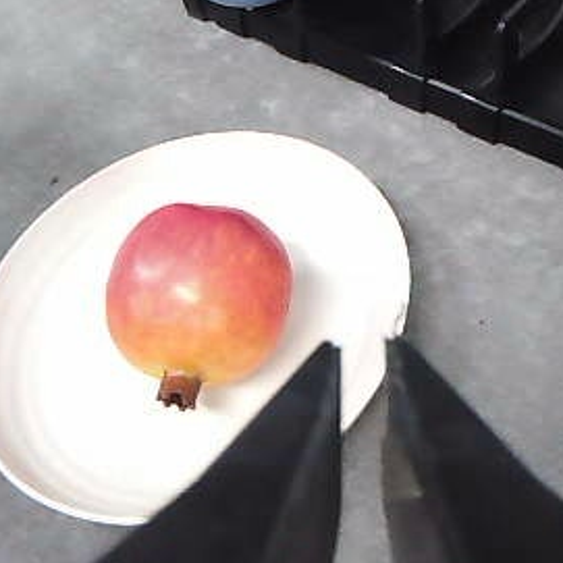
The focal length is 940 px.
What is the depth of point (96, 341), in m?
0.44
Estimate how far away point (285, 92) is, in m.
0.54
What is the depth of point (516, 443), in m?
0.38
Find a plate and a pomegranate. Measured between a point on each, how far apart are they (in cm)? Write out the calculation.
Plate: at (73, 424), depth ≈ 41.1 cm
Pomegranate: at (202, 273), depth ≈ 37.3 cm
Offset in the image plane ≈ 9.4 cm
Depth offset = 41.1 - 37.3 = 3.8 cm
Distance = √(offset in the image plane² + depth offset²) = √(9.4² + 3.8²) = 10.1 cm
